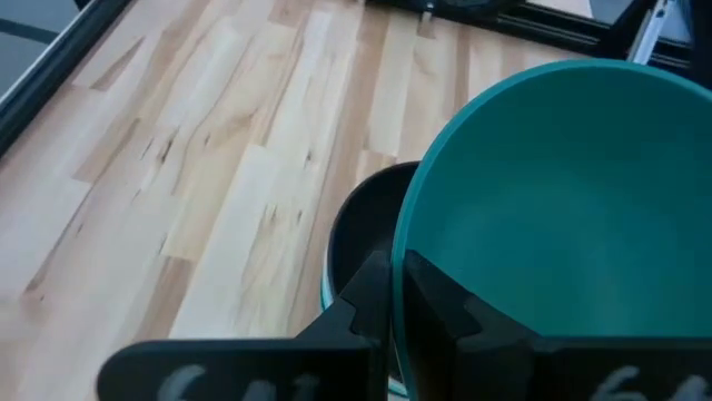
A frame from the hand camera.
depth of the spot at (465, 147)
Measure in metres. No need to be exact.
Close to 0.13m.
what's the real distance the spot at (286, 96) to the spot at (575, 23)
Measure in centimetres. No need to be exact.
It comes to 52cm.
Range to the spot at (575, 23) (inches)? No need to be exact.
I'd estimate 24in.
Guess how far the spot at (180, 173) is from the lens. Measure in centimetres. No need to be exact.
Estimated at 39cm.
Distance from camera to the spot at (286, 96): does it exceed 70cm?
No
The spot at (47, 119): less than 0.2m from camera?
No
